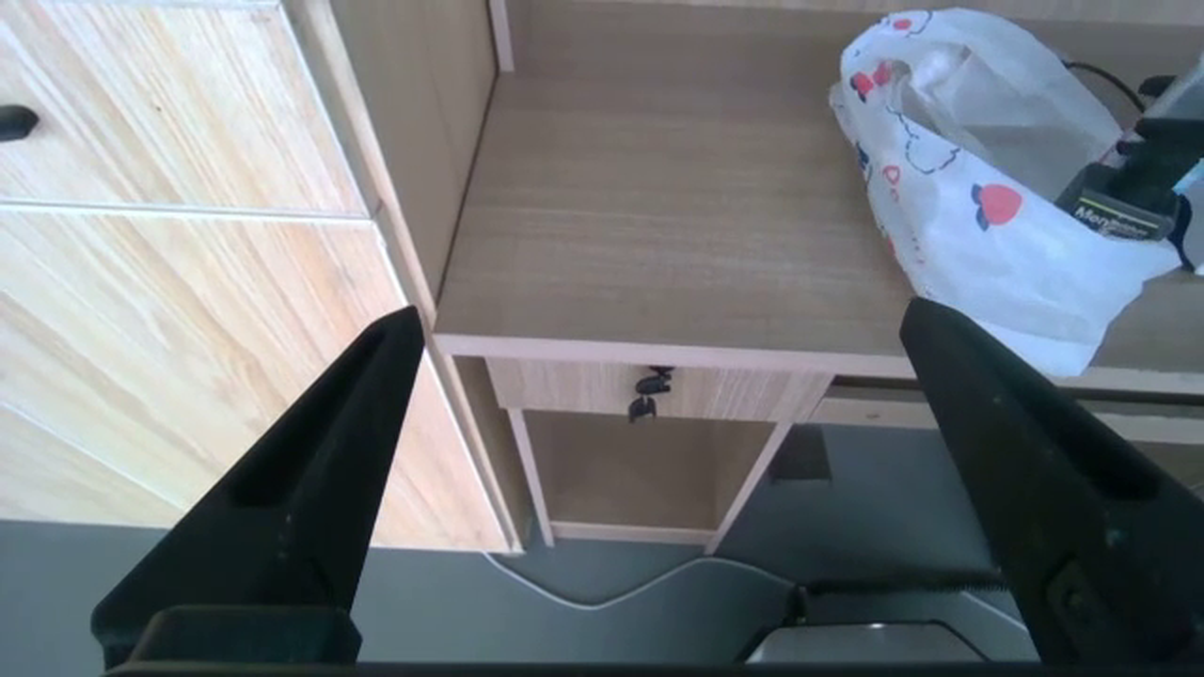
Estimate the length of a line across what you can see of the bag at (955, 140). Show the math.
True size ~ 27.7 cm
Opposite edges: (860, 37), (1116, 313)
Size in pixels = sqrt((1116 - 860)**2 + (313 - 37)**2) = 376 px
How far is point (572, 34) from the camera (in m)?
0.66
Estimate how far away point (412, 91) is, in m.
0.39
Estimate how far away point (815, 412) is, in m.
0.58
